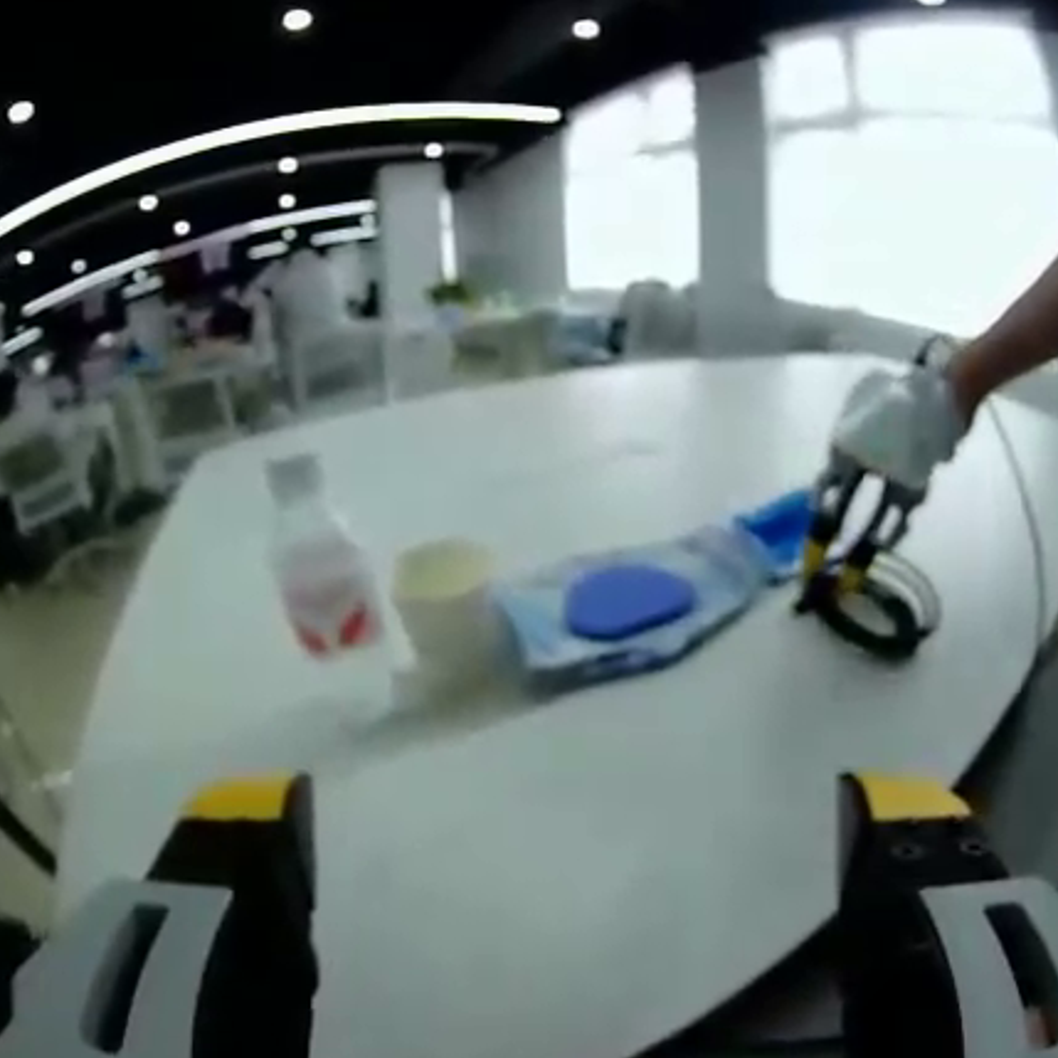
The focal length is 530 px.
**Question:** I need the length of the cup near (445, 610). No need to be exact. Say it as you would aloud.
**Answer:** ninety-seven millimetres

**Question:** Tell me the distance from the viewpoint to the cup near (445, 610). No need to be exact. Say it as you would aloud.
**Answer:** three hundred one millimetres

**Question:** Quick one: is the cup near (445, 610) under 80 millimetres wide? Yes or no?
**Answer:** yes

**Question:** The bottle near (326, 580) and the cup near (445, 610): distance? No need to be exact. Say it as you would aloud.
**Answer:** seventy-three millimetres

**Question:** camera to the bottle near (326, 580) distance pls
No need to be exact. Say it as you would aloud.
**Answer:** two hundred sixty-one millimetres

